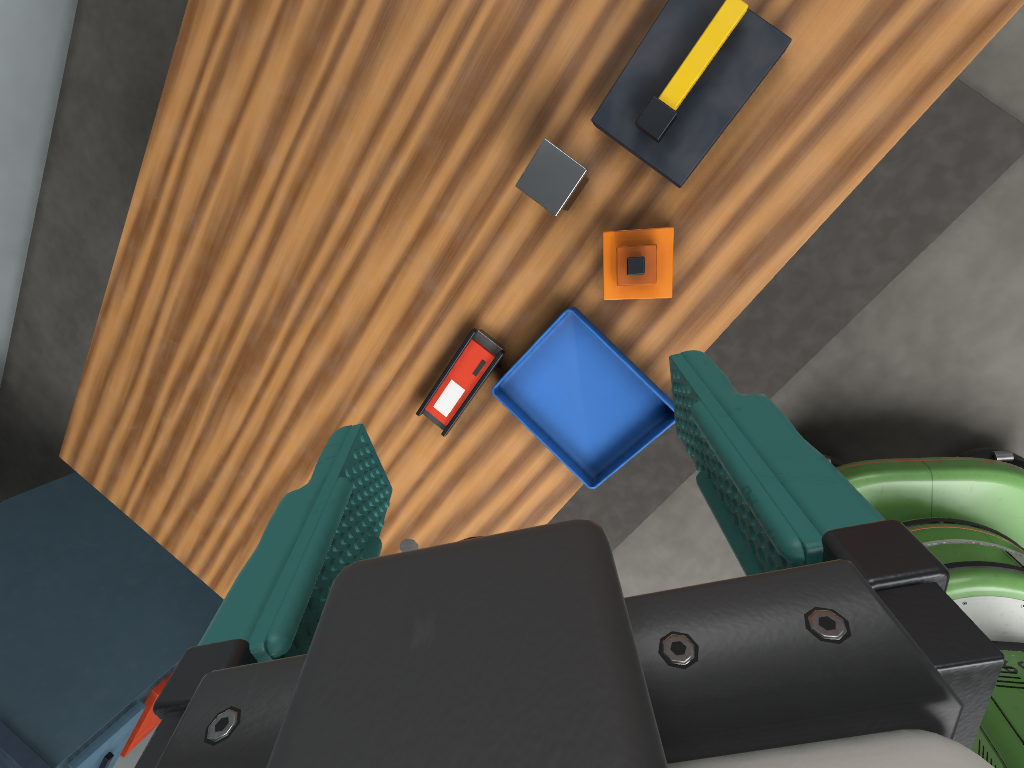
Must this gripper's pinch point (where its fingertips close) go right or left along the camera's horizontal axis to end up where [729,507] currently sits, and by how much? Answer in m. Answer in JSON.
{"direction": "right", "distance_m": 0.049}

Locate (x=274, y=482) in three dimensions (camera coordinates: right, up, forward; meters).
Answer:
(-0.475, -0.197, 0.995)

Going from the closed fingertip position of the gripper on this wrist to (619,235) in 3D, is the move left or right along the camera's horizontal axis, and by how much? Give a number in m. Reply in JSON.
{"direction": "right", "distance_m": 0.138}

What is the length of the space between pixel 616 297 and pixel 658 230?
9.9cm

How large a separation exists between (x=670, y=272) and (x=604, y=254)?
89 mm

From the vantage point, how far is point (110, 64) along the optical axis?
177.5 cm

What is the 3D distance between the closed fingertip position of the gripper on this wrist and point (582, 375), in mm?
597

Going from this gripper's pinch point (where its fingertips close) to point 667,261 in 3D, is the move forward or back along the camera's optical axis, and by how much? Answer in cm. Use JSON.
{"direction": "forward", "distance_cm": 48.6}

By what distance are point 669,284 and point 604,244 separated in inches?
3.95

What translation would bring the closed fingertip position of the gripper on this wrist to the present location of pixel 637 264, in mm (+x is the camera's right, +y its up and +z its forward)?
(154, 163, 466)

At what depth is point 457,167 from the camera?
2.361 feet

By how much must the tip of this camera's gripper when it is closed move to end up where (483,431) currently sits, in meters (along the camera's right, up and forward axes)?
(-0.050, -0.065, 0.667)

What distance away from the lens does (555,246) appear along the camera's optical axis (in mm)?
710

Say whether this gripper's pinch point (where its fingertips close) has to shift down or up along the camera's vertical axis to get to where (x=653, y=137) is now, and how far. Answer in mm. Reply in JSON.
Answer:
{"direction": "up", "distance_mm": 303}

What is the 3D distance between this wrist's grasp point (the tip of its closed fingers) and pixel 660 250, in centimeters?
55.3

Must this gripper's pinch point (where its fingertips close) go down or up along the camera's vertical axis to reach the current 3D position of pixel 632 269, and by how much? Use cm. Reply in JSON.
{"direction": "up", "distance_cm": 15.8}

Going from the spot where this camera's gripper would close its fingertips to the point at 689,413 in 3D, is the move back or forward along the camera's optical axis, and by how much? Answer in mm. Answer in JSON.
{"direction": "back", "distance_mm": 22}

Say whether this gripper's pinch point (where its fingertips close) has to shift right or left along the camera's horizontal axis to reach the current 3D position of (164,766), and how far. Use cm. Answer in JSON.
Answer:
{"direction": "left", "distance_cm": 4.8}

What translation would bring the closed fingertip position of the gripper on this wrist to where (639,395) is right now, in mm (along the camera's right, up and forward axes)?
(184, -3, 571)

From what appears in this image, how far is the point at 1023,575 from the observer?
0.94 meters
